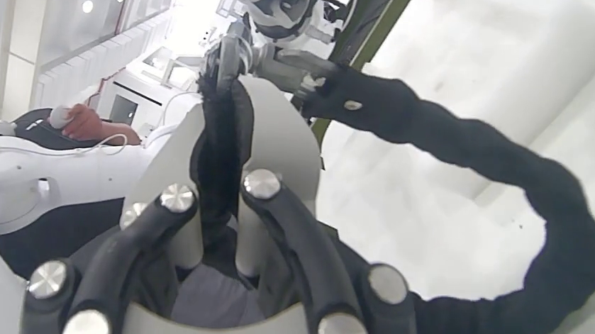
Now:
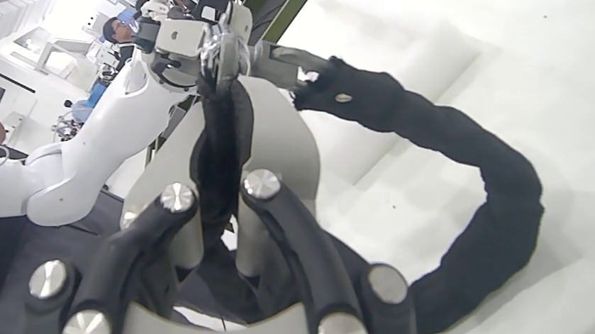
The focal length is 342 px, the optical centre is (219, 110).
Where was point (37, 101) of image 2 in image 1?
[163, 112]
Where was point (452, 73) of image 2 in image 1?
[592, 62]
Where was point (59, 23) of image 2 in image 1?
[178, 41]
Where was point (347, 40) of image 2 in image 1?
[462, 32]
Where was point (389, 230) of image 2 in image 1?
[513, 253]
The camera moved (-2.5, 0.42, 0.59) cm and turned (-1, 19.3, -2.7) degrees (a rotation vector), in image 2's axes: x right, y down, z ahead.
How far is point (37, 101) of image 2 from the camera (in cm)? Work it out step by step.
In image 1: (163, 112)
Lens distortion: small
Corrected for the turn = (163, 112) rotated by (1, -19.3, 2.7) degrees = (33, 100)
Shift in x = 33 - 37 = -4 px, too small to triangulate
Estimated depth: about 528.9 cm
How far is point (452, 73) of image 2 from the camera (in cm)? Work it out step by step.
In image 1: (592, 62)
Lens distortion: too large to triangulate
Estimated depth: about 27.3 cm
